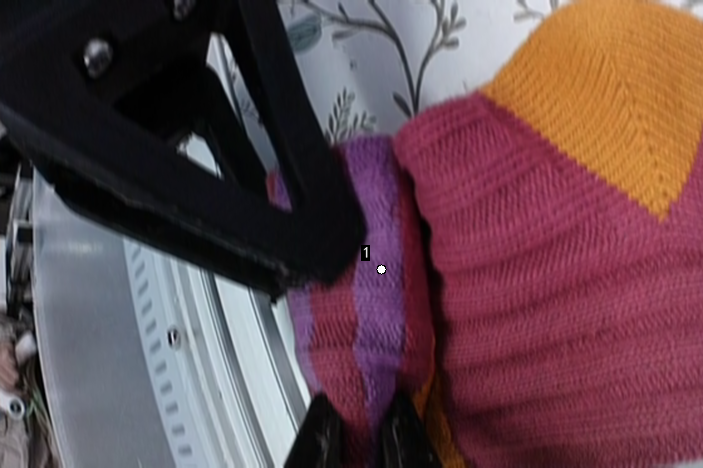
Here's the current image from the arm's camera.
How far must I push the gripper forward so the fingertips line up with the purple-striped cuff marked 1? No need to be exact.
1 cm
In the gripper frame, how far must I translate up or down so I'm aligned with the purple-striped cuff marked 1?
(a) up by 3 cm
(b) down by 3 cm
a
